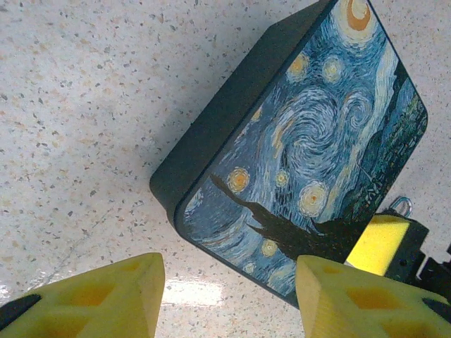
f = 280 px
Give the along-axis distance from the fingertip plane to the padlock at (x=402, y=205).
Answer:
About 216 millimeters
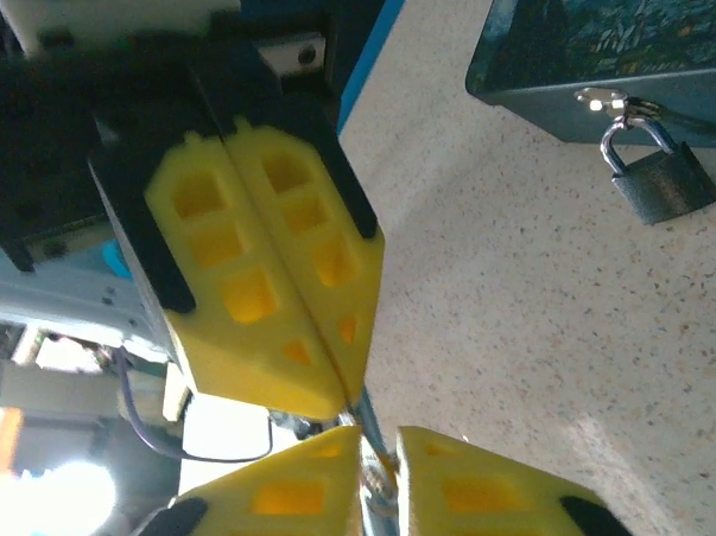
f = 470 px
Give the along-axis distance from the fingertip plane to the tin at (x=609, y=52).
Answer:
About 123 millimeters
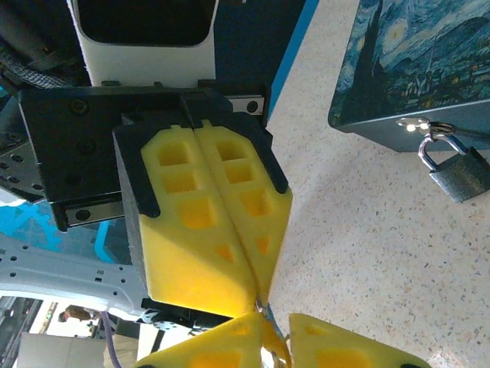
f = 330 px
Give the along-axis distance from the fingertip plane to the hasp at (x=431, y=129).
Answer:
About 139 millimeters
